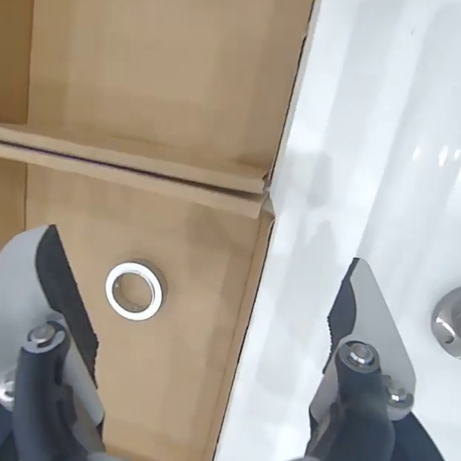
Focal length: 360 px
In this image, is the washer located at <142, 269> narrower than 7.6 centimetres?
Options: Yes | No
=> Yes
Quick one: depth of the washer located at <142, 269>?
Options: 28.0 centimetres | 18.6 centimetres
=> 28.0 centimetres
